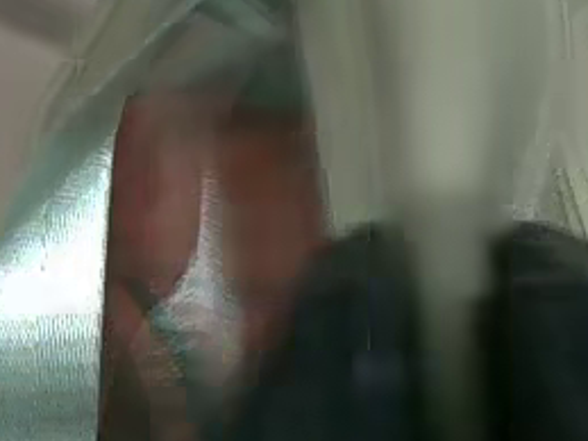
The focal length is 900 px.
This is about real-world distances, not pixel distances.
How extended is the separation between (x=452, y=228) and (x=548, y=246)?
0.011m

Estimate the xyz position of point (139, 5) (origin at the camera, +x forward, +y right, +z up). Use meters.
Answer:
(0.183, -0.031, 0.044)

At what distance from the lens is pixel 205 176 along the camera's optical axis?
15.9 cm

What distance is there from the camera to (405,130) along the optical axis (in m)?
0.100

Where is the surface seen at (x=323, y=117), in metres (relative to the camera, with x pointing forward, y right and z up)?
(0.117, 0.004, 0.013)

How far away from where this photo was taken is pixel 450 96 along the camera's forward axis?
10.4cm

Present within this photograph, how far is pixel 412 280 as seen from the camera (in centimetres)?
8.2

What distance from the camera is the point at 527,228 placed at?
9.0 cm

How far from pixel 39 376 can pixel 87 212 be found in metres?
0.025

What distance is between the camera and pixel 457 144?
0.100m

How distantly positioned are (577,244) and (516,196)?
25 mm

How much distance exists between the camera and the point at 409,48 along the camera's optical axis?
0.348ft

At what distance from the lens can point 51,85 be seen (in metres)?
0.276

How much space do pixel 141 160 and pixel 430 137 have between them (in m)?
0.066

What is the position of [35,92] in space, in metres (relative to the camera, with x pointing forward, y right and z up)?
(0.272, -0.077, 0.038)

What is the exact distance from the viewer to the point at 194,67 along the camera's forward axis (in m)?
0.153
